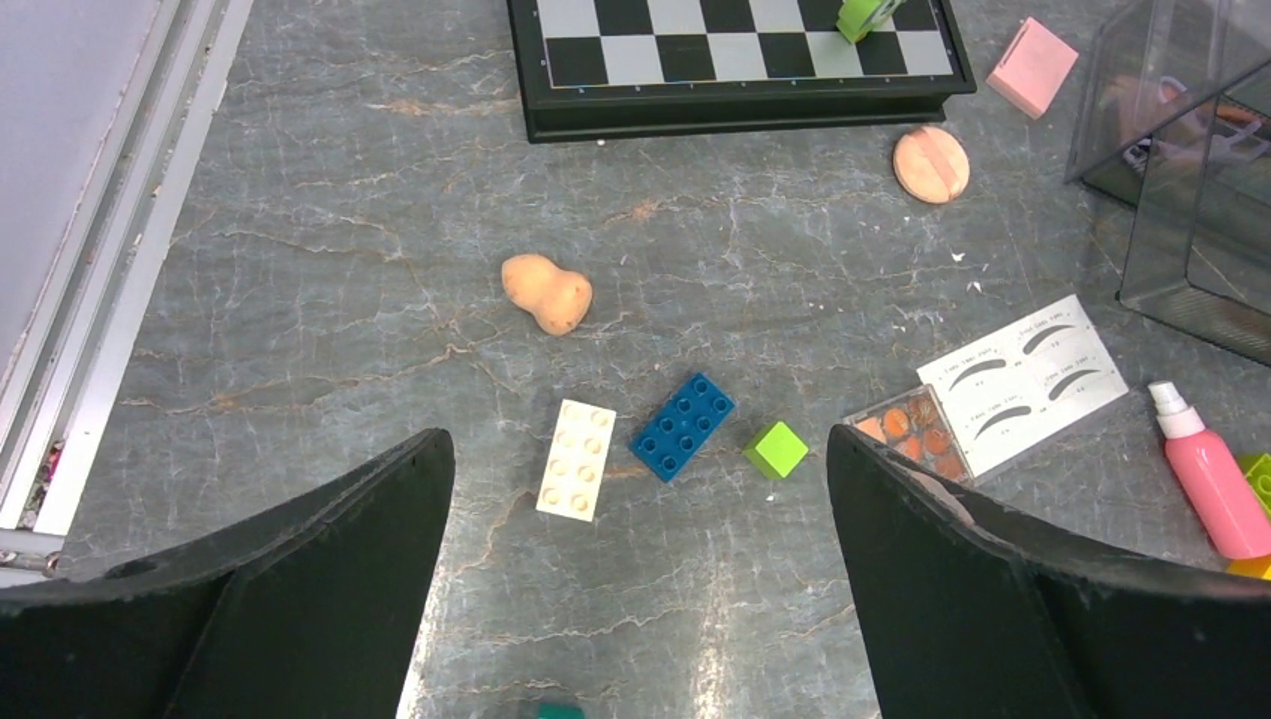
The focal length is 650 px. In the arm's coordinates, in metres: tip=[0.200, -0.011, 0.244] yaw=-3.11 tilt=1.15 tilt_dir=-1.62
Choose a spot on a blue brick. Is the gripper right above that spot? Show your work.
Blue brick: at (669, 442)
Going straight down, the gripper lands at: (571, 496)
Gap right in the image ~ 0.058 m
Gap up in the image ~ 0.032 m
Image right, in the arm's axes = (cos(yaw), sin(yaw)) = (cos(-3.11), sin(-3.11)) = (-1.000, -0.032)
Image up, in the arm's axes = (-sin(yaw), cos(yaw)) = (0.032, -1.000)
Move = gap right * image right + gap up * image up = 0.058 * (-1.000, -0.032) + 0.032 * (0.032, -1.000) = (-0.057, -0.034) m
Target = tip + move = (0.200, -0.011) + (-0.057, -0.034) = (0.143, -0.045) m
Length of the move = sqrt((-0.057)**2 + (-0.034)**2) = 0.066 m
Lined up (within 0.02 m)? 0.066 >= 0.02, so no
